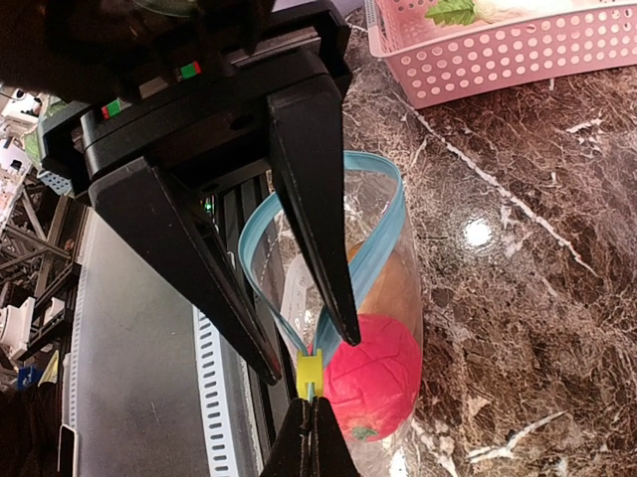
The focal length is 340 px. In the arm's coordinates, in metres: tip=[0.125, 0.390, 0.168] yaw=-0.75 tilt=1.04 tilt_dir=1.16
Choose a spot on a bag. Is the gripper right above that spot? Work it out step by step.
Bag: pixel (372, 377)
Where the gripper would land: (379, 409)
Gap right in the image ≈ -0.002 m
Gap up in the image ≈ 0.016 m
Image right, in the arm's axes = (cos(yaw), sin(yaw)) = (cos(-0.75), sin(-0.75)) = (0.732, -0.682)
Image up, in the arm's axes = (-sin(yaw), cos(yaw)) = (0.682, 0.732)
Move = gap right × image right + gap up × image up = -0.002 × (0.732, -0.682) + 0.016 × (0.682, 0.732) = (0.009, 0.013) m
Goal = tip + move = (0.125, 0.390) + (0.009, 0.013) = (0.134, 0.403) m
Distance to move = √(0.009² + 0.013²) = 0.016 m
Lined up (within 0.02 m)? 0.016 < 0.02, so yes
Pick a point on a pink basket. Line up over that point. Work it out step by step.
Pink basket: pixel (441, 64)
Where the gripper would land: (379, 409)
Gap right in the image ≈ 0.079 m
Gap up in the image ≈ 0.266 m
Image right, in the arm's axes = (cos(yaw), sin(yaw)) = (cos(-0.75), sin(-0.75)) = (0.732, -0.682)
Image up, in the arm's axes = (-sin(yaw), cos(yaw)) = (0.682, 0.732)
Move = gap right × image right + gap up × image up = 0.079 × (0.732, -0.682) + 0.266 × (0.682, 0.732) = (0.239, 0.141) m
Goal = tip + move = (0.125, 0.390) + (0.239, 0.141) = (0.364, 0.531) m
Distance to move = √(0.239² + 0.141²) = 0.277 m
Lined up to begin with (within 0.02 m)? 0.277 ≥ 0.02, so no
